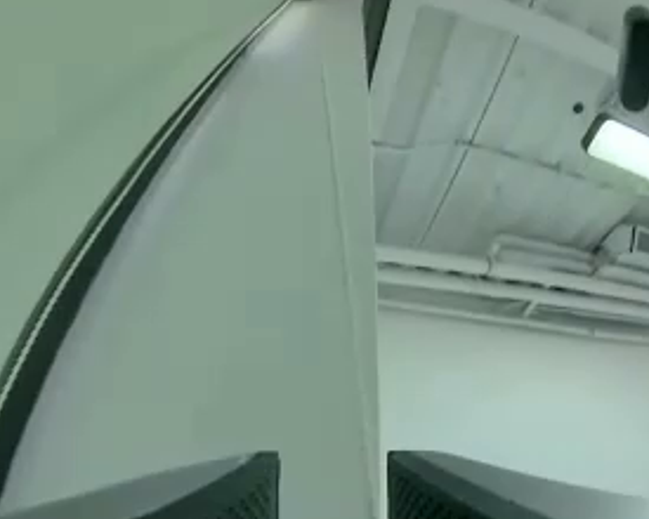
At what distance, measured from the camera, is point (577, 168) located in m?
1.618

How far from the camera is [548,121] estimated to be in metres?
1.474

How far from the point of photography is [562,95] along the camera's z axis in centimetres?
137.2

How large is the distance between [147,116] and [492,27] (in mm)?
1474

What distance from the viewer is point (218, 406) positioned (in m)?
0.203

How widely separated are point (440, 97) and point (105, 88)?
152.7 centimetres

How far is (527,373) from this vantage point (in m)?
1.957

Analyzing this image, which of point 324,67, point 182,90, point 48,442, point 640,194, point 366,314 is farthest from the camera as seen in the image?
point 640,194

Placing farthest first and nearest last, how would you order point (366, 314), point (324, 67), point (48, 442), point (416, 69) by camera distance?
1. point (416, 69)
2. point (324, 67)
3. point (366, 314)
4. point (48, 442)

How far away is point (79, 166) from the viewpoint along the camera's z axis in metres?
0.215

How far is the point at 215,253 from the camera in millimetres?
284

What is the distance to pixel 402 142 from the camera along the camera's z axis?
165.0cm

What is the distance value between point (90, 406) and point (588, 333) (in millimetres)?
2771

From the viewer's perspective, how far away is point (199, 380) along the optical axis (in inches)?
8.38

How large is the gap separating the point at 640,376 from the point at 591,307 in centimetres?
87.0

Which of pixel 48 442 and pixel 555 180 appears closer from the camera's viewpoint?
pixel 48 442

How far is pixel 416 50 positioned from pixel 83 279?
4.932 ft

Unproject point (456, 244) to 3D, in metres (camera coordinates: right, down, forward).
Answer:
(0.801, -0.099, 2.096)

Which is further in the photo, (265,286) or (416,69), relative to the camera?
(416,69)

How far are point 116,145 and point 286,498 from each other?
0.927 ft

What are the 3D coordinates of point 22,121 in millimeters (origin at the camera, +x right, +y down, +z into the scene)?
(-161, -77, 152)

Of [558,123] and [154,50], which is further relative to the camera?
[558,123]

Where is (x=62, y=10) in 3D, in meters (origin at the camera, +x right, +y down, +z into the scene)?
(-0.148, -0.146, 0.155)
